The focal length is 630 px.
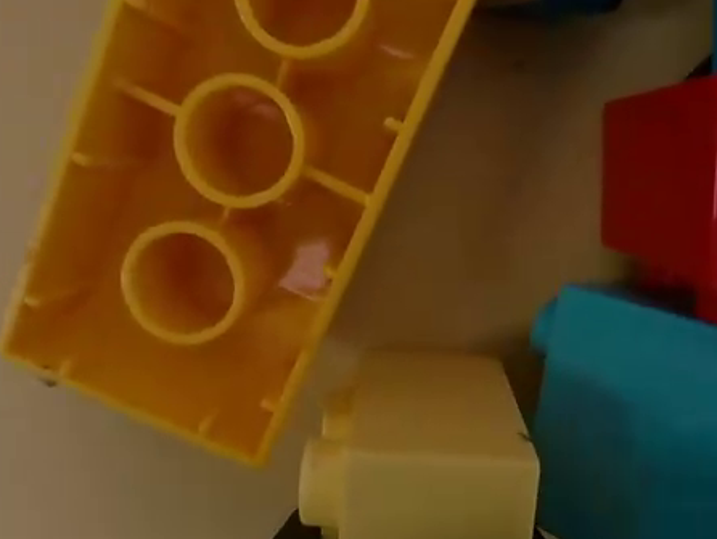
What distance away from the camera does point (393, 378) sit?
0.262 feet

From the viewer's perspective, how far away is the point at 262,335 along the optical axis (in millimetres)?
78

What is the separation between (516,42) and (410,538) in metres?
0.065

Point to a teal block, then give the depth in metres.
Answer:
(661, 449), 0.068 metres

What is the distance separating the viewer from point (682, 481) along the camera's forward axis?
0.067 m

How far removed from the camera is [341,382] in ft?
0.311

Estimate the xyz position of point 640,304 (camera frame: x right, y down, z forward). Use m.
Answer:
(0.032, 0.004, 0.069)

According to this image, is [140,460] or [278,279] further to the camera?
[140,460]

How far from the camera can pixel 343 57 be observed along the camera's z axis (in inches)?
2.70

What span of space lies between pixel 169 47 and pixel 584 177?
5.6 centimetres

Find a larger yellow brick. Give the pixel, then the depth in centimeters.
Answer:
(240, 184), 7.6 centimeters

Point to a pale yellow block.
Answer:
(436, 514)

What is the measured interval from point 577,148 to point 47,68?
0.245ft

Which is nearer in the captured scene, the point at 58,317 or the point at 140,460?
the point at 58,317

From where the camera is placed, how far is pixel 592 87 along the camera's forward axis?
0.086m

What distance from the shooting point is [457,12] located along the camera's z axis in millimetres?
62

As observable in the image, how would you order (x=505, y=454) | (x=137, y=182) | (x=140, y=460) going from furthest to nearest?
(x=140, y=460)
(x=137, y=182)
(x=505, y=454)

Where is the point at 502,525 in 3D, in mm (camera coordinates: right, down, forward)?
(14, 24, 57)

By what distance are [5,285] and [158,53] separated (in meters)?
0.047

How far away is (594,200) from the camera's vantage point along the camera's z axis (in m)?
0.088
